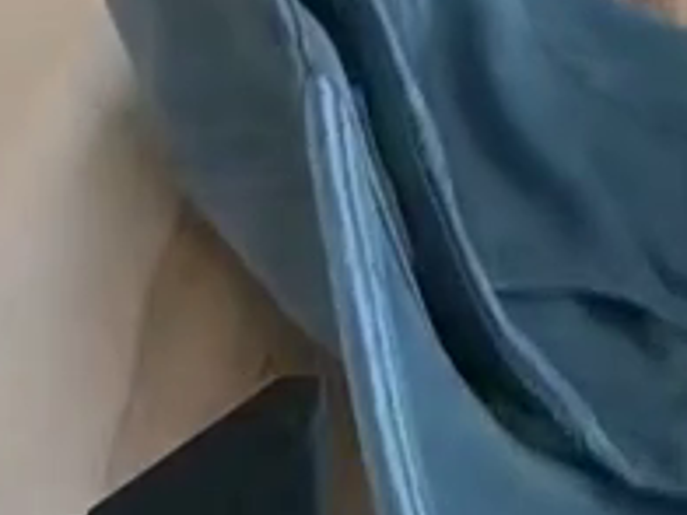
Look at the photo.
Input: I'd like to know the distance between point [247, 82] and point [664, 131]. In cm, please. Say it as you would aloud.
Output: twelve centimetres
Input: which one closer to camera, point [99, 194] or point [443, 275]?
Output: point [443, 275]
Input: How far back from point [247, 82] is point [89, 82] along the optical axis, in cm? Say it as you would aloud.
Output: seven centimetres
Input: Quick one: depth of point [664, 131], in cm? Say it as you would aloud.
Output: twenty-seven centimetres
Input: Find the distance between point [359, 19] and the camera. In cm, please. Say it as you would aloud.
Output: nineteen centimetres
